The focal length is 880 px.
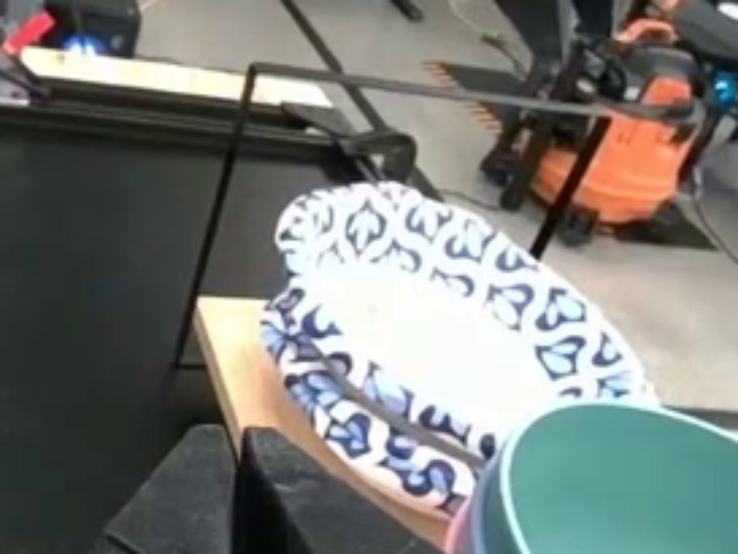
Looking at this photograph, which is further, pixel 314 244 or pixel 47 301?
pixel 47 301

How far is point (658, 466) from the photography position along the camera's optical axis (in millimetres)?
330

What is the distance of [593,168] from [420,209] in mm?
2647

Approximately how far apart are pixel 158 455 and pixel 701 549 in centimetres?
24.0

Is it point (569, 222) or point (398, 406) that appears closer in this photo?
point (398, 406)

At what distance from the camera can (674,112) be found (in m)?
2.984

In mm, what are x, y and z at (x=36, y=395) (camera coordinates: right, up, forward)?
(-173, -62, 438)

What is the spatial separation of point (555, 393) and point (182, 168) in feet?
1.219

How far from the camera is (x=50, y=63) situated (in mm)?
792

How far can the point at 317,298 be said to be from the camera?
40.5 cm

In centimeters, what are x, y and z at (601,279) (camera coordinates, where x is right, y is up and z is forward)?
(68.4, -1.4, 291.7)

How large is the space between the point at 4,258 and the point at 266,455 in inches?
19.27

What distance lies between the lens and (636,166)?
3.073m

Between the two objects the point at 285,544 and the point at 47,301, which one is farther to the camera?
the point at 47,301

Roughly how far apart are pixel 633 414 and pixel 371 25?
4.426m

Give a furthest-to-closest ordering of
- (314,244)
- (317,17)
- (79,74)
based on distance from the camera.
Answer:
(317,17) → (79,74) → (314,244)

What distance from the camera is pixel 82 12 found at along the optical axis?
208.4 centimetres

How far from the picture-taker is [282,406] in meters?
0.428

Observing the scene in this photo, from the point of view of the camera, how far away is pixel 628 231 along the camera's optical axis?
3323 mm

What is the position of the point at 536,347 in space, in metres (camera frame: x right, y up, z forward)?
(0.083, -0.037, 0.486)

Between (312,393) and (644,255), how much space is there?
295.3 cm

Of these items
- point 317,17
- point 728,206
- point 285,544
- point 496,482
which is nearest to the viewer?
point 285,544

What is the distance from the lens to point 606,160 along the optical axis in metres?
3.038
